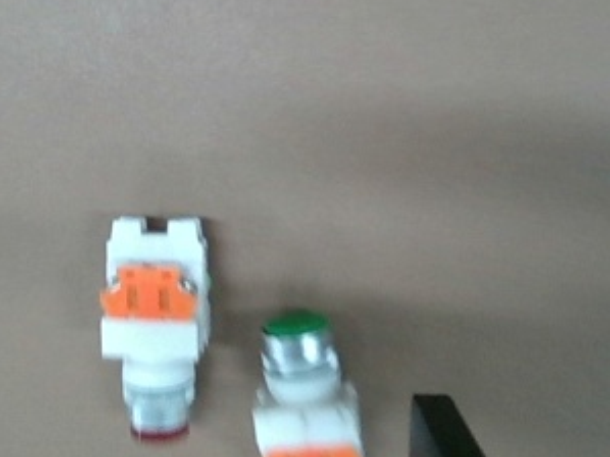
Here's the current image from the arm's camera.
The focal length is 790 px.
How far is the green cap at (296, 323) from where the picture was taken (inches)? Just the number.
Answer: 12.1
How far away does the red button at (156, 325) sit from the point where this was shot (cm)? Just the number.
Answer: 29.2
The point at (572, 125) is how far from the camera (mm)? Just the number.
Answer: 300
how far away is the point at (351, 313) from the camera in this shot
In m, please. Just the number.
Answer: 0.317
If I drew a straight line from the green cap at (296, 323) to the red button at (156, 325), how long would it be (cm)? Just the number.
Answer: 5.3
